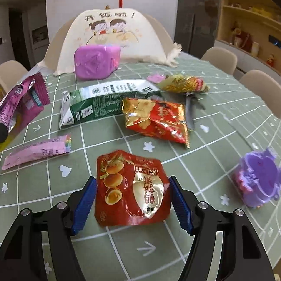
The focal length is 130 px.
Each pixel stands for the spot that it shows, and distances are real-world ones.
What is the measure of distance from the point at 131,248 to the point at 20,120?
0.159m

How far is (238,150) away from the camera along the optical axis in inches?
6.64

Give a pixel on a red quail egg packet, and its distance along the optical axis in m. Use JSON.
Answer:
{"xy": [131, 188], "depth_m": 0.100}

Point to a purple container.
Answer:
[262,179]

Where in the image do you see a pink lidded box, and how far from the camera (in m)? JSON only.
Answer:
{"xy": [96, 62], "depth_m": 0.240}

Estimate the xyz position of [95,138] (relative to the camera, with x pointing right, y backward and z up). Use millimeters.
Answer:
(-56, -160, 2)

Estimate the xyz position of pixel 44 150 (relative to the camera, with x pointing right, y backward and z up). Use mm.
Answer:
(-111, -126, -11)

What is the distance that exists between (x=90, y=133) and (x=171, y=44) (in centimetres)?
68.4

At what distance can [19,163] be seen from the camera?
11.9 centimetres

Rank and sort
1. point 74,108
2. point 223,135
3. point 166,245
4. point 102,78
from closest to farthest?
point 166,245 < point 74,108 < point 223,135 < point 102,78

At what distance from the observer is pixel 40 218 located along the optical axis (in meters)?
0.056

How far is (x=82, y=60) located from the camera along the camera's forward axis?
0.231 m

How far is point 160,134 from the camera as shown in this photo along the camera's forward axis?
6.20 inches

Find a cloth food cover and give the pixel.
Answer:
(114, 27)

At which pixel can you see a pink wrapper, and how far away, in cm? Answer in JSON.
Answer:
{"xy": [38, 151], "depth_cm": 12.4}

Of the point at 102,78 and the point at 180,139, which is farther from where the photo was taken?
the point at 102,78

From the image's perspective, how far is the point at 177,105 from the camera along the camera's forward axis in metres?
0.183

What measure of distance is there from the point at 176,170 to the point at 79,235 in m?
0.117

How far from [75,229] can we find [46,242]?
0.227 ft

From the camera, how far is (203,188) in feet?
0.420

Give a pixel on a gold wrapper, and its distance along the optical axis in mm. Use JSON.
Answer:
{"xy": [184, 84], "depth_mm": 199}

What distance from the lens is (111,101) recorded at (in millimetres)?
177
